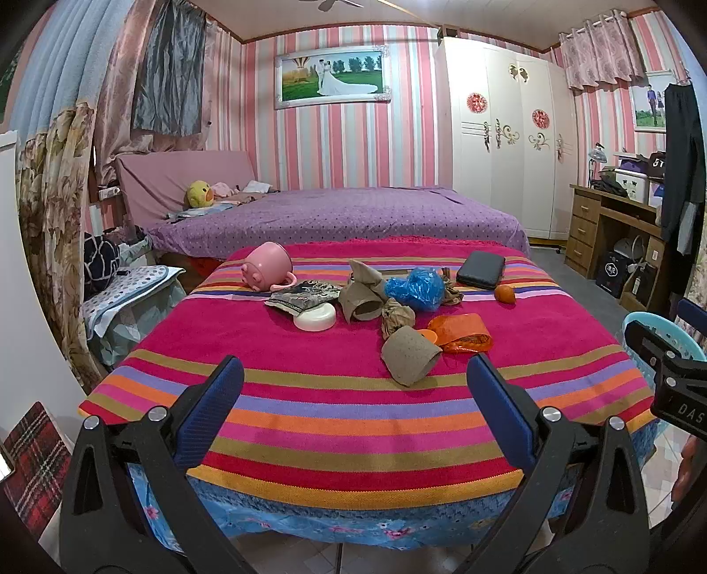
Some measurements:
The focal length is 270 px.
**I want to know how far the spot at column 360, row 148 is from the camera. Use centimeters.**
284.8 centimeters

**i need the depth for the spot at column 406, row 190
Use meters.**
2.310 meters

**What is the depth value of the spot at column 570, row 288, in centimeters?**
152.5 centimeters

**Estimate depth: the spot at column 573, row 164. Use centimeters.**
205.8 centimeters

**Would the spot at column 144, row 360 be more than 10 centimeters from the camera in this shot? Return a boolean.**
true

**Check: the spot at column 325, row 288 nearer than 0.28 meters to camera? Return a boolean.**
false

